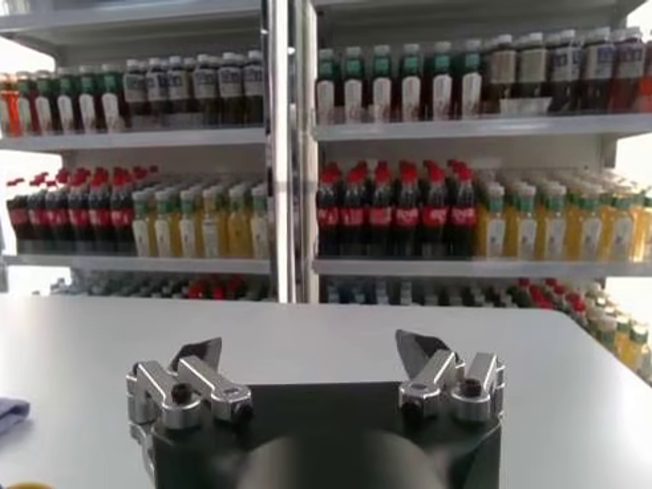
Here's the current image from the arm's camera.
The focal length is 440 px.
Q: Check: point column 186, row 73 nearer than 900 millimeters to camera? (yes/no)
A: no
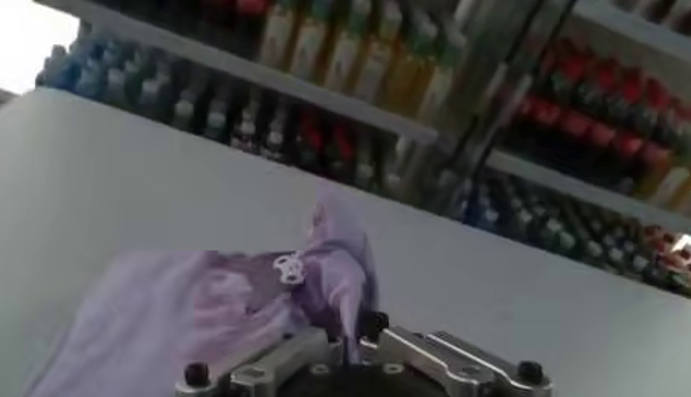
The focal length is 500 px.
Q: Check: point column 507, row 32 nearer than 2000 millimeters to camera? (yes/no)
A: yes
